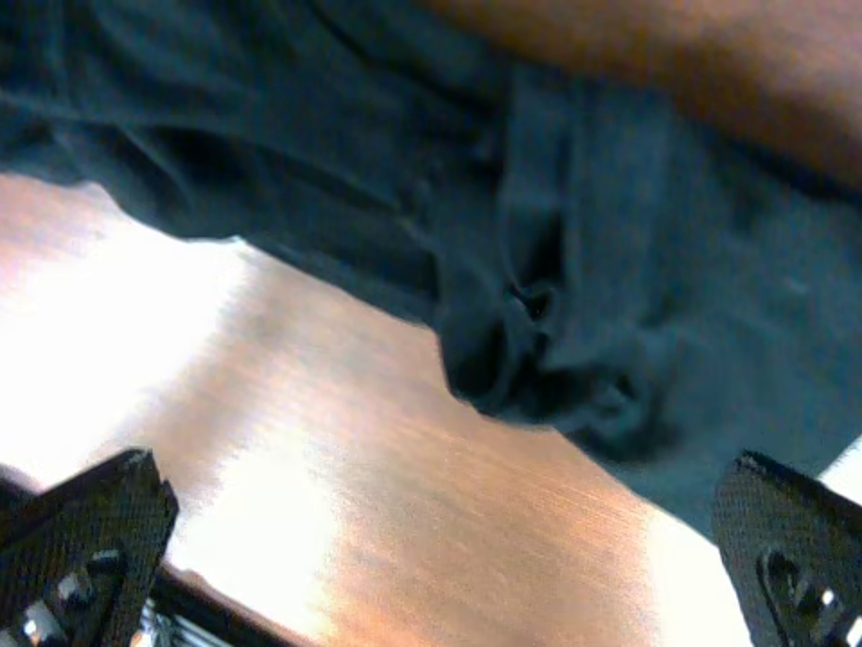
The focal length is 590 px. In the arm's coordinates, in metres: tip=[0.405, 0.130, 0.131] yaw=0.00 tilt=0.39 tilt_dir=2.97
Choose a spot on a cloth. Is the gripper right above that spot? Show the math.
Cloth: pixel (683, 306)
Where the gripper would land: (559, 332)
Error right in the picture ~ 0.034 m
Error up in the picture ~ 0.012 m
Picture right, in the arm's axes = (cos(yaw), sin(yaw)) = (cos(0.00), sin(0.00)) = (1.000, 0.000)
Picture up, in the arm's axes = (-sin(yaw), cos(yaw)) = (0.000, 1.000)
Move = error right * picture right + error up * picture up = 0.034 * (1.000, 0.000) + 0.012 * (0.000, 1.000) = (0.034, 0.012) m
Target = tip + move = (0.405, 0.130) + (0.034, 0.012) = (0.439, 0.142) m
Distance to move = sqrt(0.034**2 + 0.012**2) = 0.036 m
Lined up (within 0.02 m)? 0.036 >= 0.02, so no
